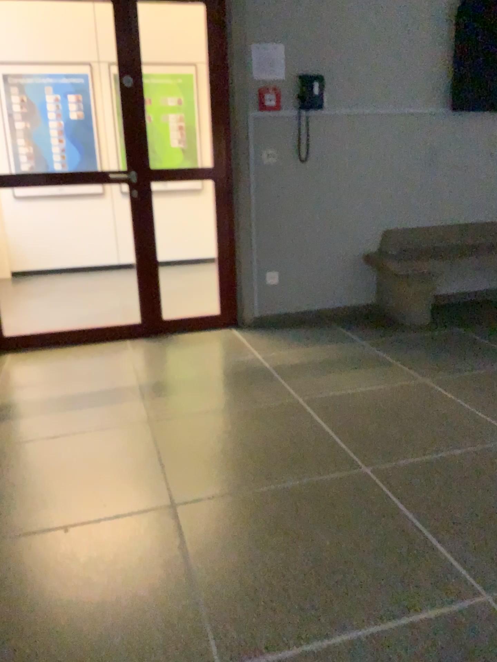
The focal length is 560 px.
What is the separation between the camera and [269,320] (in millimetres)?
3967

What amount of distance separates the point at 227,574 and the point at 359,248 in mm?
2940

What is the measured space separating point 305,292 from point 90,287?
1504 mm

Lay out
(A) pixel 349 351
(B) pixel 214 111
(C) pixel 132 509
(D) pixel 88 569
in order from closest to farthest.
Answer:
(D) pixel 88 569, (C) pixel 132 509, (A) pixel 349 351, (B) pixel 214 111

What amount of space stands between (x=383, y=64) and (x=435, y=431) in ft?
8.62

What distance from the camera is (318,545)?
1662 millimetres

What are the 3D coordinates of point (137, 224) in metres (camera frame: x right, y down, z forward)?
(-0.72, -0.64, 3.63)

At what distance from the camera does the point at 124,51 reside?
3.37m

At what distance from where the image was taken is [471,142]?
4.09 meters

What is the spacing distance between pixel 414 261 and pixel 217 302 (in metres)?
1.37

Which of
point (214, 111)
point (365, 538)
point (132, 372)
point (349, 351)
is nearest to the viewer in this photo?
point (365, 538)

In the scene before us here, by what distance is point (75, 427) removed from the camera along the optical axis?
246 cm

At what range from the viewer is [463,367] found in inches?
119

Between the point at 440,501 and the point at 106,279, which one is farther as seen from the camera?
the point at 106,279

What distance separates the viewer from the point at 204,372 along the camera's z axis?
3.05 meters

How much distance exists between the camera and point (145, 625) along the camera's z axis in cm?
138

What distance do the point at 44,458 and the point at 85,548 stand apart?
2.14ft

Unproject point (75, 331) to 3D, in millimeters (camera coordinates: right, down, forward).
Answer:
(-1123, 48, 3627)

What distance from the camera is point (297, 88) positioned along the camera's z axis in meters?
3.62

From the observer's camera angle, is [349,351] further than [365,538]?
Yes

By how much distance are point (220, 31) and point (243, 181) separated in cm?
92

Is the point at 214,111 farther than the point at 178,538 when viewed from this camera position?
Yes

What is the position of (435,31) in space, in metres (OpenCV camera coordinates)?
(1.28, -2.00, 3.79)
